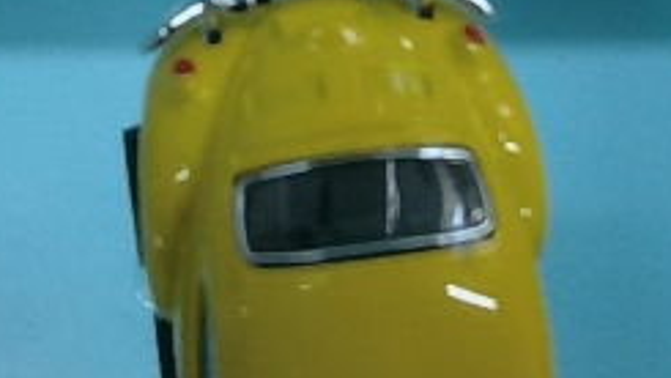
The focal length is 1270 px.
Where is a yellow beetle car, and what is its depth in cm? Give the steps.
Location: (343, 198)
Edge pixels: (175, 348), (546, 321)
Apparent span = sqrt((546 - 175)**2 + (348 - 321)**2) = 372 px
Real span ~ 3.9 cm
Distance = focal length * real span / apparent span = 1270 * 3.9 / 372 = 13.3 cm
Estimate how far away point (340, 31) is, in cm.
14.0
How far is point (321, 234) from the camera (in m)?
0.13
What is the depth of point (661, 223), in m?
0.25
